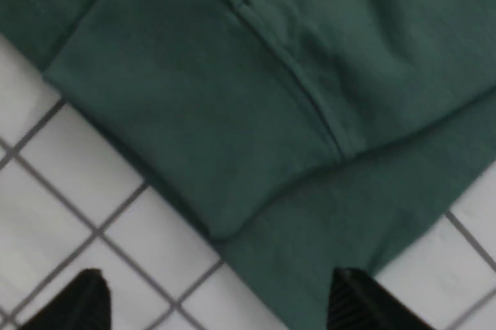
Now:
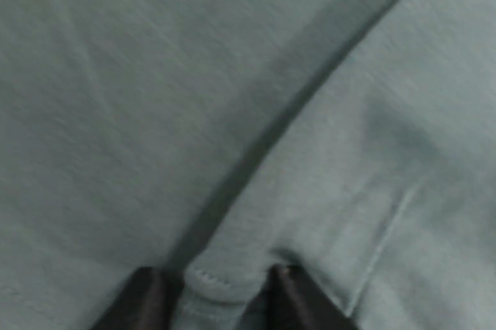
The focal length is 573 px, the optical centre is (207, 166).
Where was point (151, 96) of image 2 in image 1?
out of view
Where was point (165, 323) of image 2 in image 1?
on the gripper
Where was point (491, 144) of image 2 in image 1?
out of view
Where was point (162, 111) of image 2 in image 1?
out of view
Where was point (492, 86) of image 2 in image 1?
out of view
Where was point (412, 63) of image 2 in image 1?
out of view
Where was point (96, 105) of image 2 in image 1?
out of view
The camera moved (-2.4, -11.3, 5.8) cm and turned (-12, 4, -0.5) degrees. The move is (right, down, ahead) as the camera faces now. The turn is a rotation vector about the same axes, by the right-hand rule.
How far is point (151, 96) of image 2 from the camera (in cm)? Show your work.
Same point in image 1: out of view, so can't triangulate
Depth by eye ≈ 9.6 cm
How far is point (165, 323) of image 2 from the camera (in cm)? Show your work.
Same point in image 1: it moves with the camera, so can't triangulate
Depth by eye ≈ 11.0 cm
